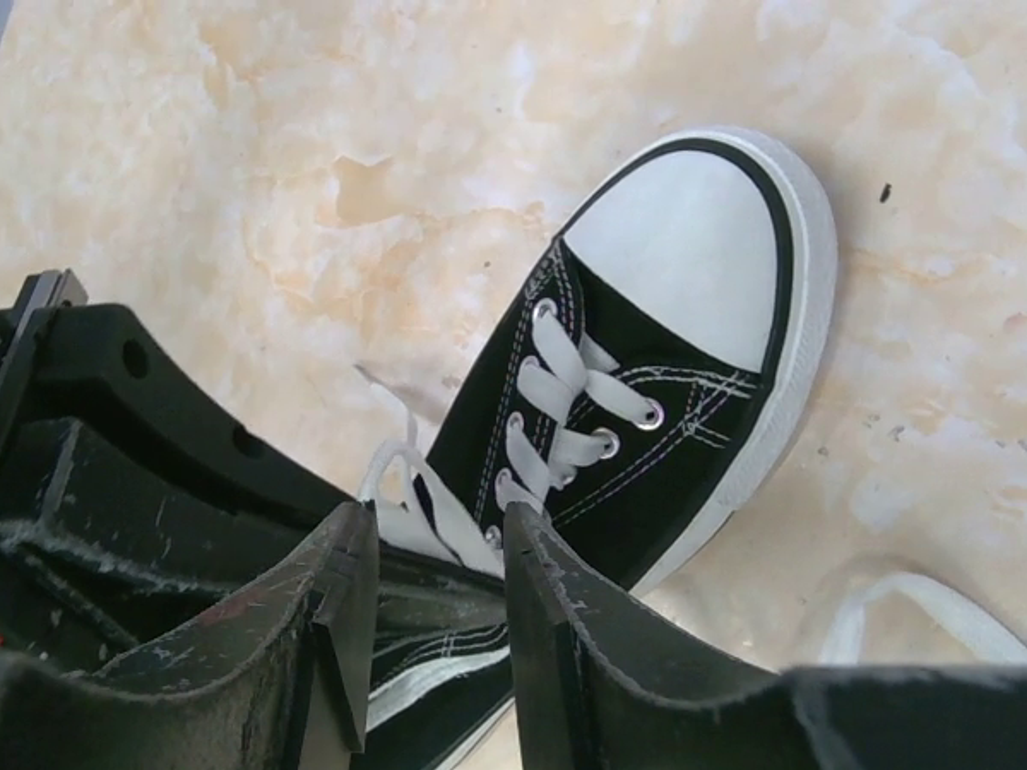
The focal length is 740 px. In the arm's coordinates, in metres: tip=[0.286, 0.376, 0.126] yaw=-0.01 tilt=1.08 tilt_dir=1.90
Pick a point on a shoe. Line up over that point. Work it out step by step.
Shoe: at (618, 426)
Going straight down, the gripper lands at: (587, 512)
Error right in the image ≈ 0.013 m
Error up in the image ≈ 0.025 m
Image right, in the arm's axes = (cos(yaw), sin(yaw)) = (cos(-0.01), sin(-0.01)) = (1.000, -0.010)
Image up, in the arm's axes = (-sin(yaw), cos(yaw)) = (0.010, 1.000)
Move = error right × image right + error up × image up = 0.013 × (1.000, -0.010) + 0.025 × (0.010, 1.000) = (0.013, 0.025) m
Goal = tip + move = (0.286, 0.376) + (0.013, 0.025) = (0.299, 0.401) m
Length of the move = √(0.013² + 0.025²) = 0.028 m
Lined up before moving (within 0.02 m)? 0.028 ≥ 0.02, so no
